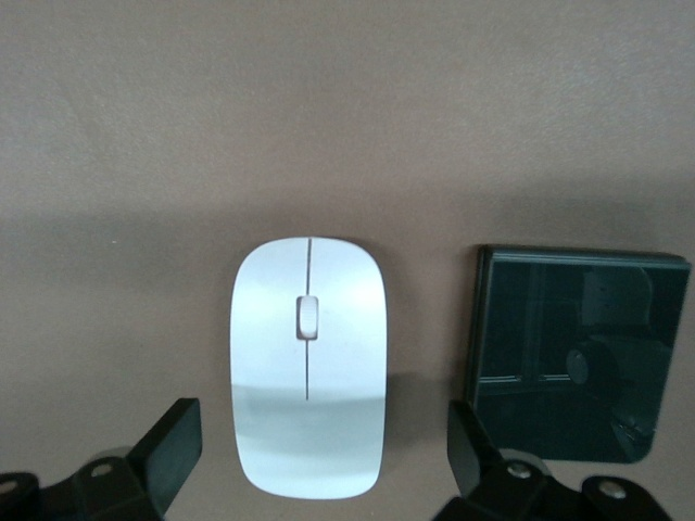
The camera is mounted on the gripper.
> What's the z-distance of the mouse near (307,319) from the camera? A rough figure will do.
146 millimetres
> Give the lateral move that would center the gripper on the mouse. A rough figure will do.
Left: 5 millimetres
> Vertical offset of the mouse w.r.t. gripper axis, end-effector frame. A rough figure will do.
Up: 45 millimetres
